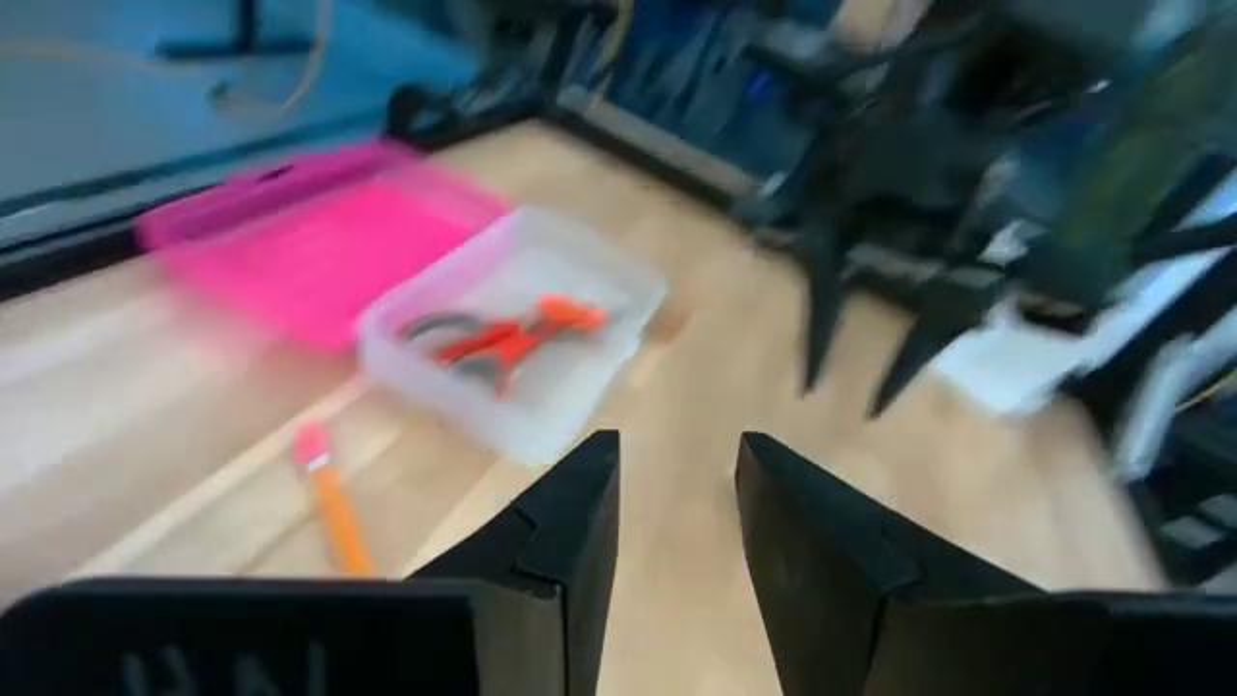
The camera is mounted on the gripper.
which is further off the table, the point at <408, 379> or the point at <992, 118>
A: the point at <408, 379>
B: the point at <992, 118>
B

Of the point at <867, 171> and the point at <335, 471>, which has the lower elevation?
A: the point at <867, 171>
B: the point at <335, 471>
B

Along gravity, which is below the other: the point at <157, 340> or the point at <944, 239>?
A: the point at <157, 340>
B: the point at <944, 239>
A

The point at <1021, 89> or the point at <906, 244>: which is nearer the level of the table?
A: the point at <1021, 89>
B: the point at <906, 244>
B

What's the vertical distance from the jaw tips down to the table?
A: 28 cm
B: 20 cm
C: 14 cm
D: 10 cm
B

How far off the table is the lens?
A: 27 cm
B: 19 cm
A

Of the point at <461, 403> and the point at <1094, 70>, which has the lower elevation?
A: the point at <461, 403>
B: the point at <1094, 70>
A

